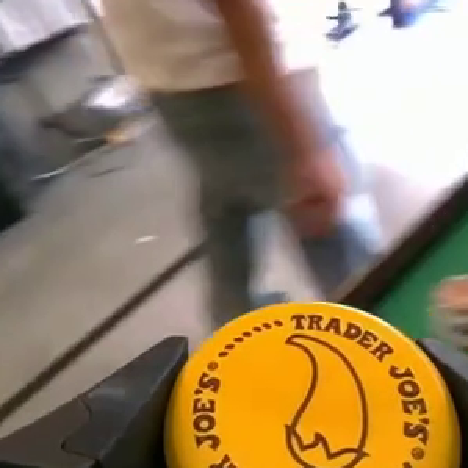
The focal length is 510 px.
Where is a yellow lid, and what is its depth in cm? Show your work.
Location: (315, 428)
Edge pixels: (166, 426), (456, 426)
Span in pixels = 456 - 166 = 290 px
True span ≈ 4.5 cm
Depth = focal length · true span / span in pixels = 510 · 4.5 / 290 = 7.9 cm
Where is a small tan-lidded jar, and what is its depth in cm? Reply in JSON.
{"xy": [467, 302], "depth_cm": 32.2}
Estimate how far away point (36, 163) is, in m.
2.68
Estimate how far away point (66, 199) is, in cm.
245.2
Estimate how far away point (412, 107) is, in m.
2.02
